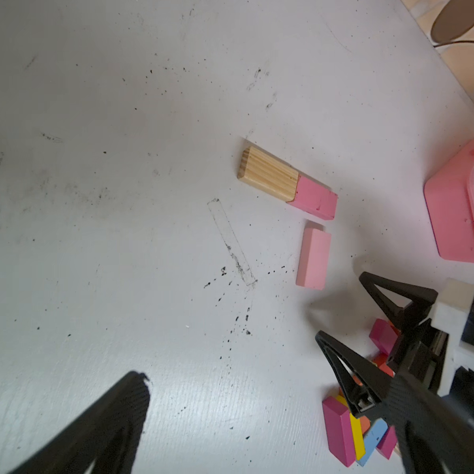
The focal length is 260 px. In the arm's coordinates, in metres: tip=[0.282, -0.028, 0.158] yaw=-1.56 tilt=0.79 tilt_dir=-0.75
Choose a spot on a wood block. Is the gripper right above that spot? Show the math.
Wood block: pixel (262, 172)
Spot straight below the gripper: (167, 314)
Gap right in the picture ~ 0.078 m
Gap up in the picture ~ 0.117 m
Picture right, in the arm's axes = (cos(yaw), sin(yaw)) = (cos(-1.56), sin(-1.56)) = (0.011, -1.000)
Picture up, in the arm's axes = (-sin(yaw), cos(yaw)) = (1.000, 0.011)
Move = gap right * picture right + gap up * picture up = 0.078 * (0.011, -1.000) + 0.117 * (1.000, 0.011) = (0.118, -0.077) m
New position = tip + move = (0.282, -0.028) + (0.118, -0.077) = (0.400, -0.105) m
Length of the move = sqrt(0.118**2 + (-0.077)**2) = 0.141 m
Lined up (within 0.02 m)? 0.141 >= 0.02, so no
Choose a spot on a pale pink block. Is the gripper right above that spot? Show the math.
Pale pink block: pixel (315, 247)
Spot straight below the gripper: (167, 314)
Gap right in the picture ~ 0.147 m
Gap up in the picture ~ 0.051 m
Picture right, in the arm's axes = (cos(yaw), sin(yaw)) = (cos(-1.56), sin(-1.56)) = (0.011, -1.000)
Picture up, in the arm's axes = (-sin(yaw), cos(yaw)) = (1.000, 0.011)
Move = gap right * picture right + gap up * picture up = 0.147 * (0.011, -1.000) + 0.051 * (1.000, 0.011) = (0.053, -0.146) m
New position = tip + move = (0.282, -0.028) + (0.053, -0.146) = (0.335, -0.174) m
Length of the move = sqrt(0.053**2 + (-0.146)**2) = 0.155 m
Lined up (within 0.02 m)? 0.155 >= 0.02, so no
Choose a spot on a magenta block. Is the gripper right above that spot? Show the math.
Magenta block: pixel (383, 336)
Spot straight below the gripper: (167, 314)
Gap right in the picture ~ 0.271 m
Gap up in the picture ~ -0.057 m
Picture right, in the arm's axes = (cos(yaw), sin(yaw)) = (cos(-1.56), sin(-1.56)) = (0.011, -1.000)
Picture up, in the arm's axes = (-sin(yaw), cos(yaw)) = (1.000, 0.011)
Move = gap right * picture right + gap up * picture up = 0.271 * (0.011, -1.000) + (-0.057) * (1.000, 0.011) = (-0.054, -0.272) m
New position = tip + move = (0.282, -0.028) + (-0.054, -0.272) = (0.228, -0.300) m
Length of the move = sqrt((-0.054)**2 + (-0.272)**2) = 0.277 m
Lined up (within 0.02 m)? 0.277 >= 0.02, so no
